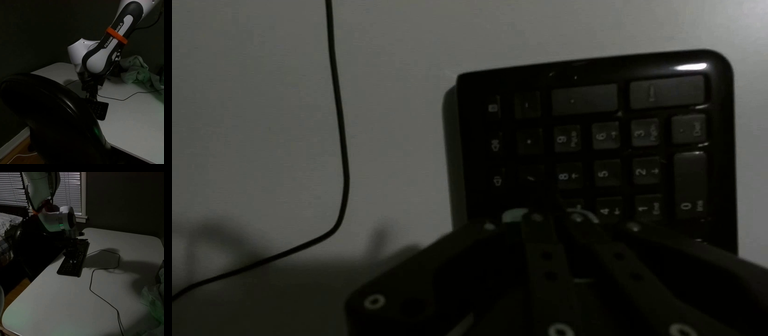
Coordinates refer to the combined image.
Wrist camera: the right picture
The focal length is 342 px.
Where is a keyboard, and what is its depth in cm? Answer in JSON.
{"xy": [586, 100], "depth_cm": 17.3}
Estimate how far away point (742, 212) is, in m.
0.182
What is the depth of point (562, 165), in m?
0.177
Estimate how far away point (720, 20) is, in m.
0.177
